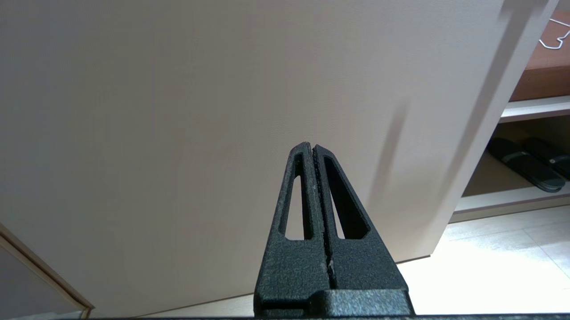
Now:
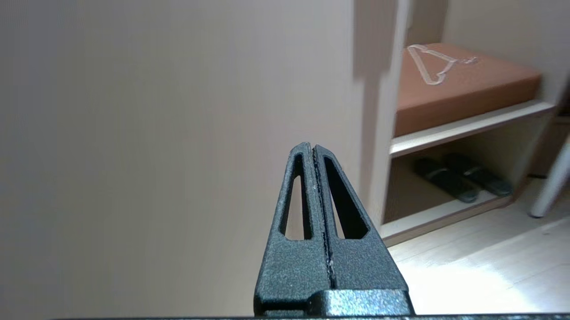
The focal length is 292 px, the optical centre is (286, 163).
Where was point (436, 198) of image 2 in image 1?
[512, 182]
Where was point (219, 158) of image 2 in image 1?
[333, 85]
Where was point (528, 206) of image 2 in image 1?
out of view
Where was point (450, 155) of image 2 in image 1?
[533, 139]
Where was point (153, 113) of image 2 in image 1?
[285, 19]
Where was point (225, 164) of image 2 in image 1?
[337, 93]
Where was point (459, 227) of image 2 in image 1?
[533, 216]
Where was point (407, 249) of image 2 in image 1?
[472, 228]
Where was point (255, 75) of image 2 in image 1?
out of view
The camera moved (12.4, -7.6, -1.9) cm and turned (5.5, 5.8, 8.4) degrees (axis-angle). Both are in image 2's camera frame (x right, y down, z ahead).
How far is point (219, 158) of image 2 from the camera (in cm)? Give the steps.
Match in image 1: (333, 85)
Lens distortion: small
Without the rotation = (333, 85) rotated by (-5.5, -5.8, -8.4) degrees = (293, 111)
Shift in x = 293 − 219 = 74 px
Pixels from centre = 293 − 286 = 7 px
Depth = (focal length × move right − pixels from centre × move ahead) ÷ shift = (292 × 12.4 − 7 × (-1.9)) ÷ 74 = (3620.8 − (-13.3)) ÷ 74 = 3634.1 ÷ 74 = 49.1 cm
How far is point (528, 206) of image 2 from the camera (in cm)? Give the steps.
Match in image 1: out of view, so can't triangulate
Depth by eye ≈ 108.3 cm
